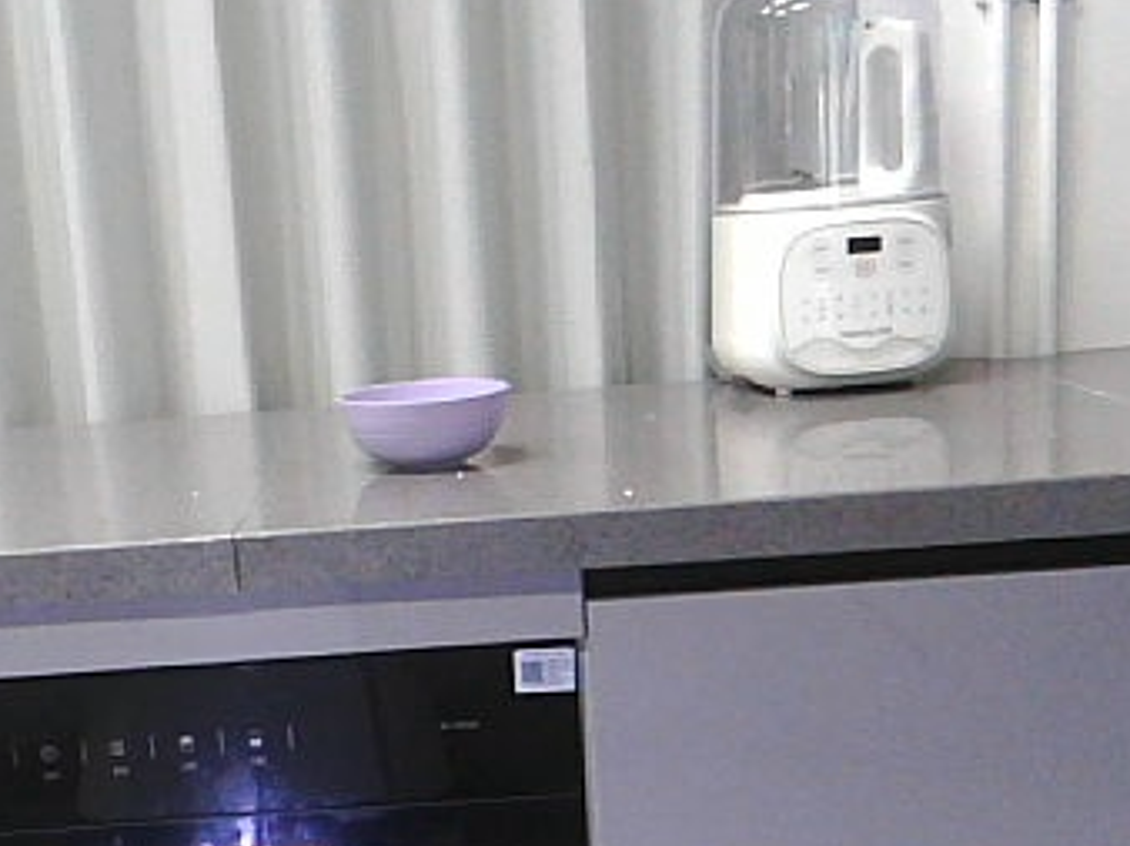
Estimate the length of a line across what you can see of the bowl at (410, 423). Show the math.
Actual span: about 11.4 cm
Opposite edges: (349, 423), (499, 423)
Span in pixels = 499 - 349 = 150 px
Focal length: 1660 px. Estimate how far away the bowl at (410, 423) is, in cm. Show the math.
Distance from the camera = focal length * actual span / span in pixels = 1660 * 11.4 / 150 = 126.2 cm
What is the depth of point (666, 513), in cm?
106.5
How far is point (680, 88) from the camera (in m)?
1.65
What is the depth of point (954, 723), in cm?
110.3
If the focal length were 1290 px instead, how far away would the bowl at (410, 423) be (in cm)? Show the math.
Distance from the camera = focal length * actual span / span in pixels = 1290 * 11.4 / 150 = 98.0 cm
